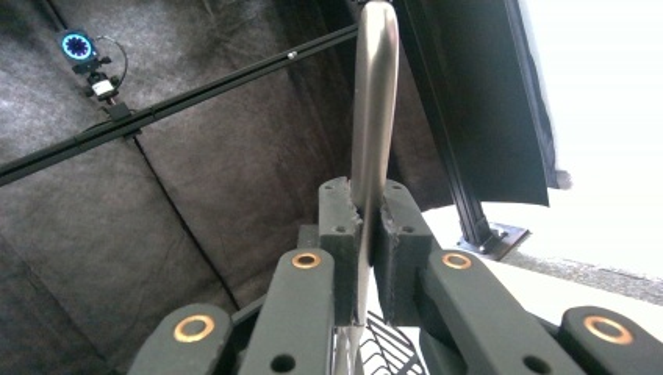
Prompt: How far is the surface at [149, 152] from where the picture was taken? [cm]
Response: 99.5 centimetres

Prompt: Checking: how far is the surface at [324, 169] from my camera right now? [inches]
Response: 49.4 inches

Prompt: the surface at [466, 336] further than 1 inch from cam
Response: yep

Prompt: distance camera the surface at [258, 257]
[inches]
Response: 46.6 inches

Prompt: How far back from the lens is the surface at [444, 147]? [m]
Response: 1.411 metres

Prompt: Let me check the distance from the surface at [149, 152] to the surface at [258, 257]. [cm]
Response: 48.6 centimetres

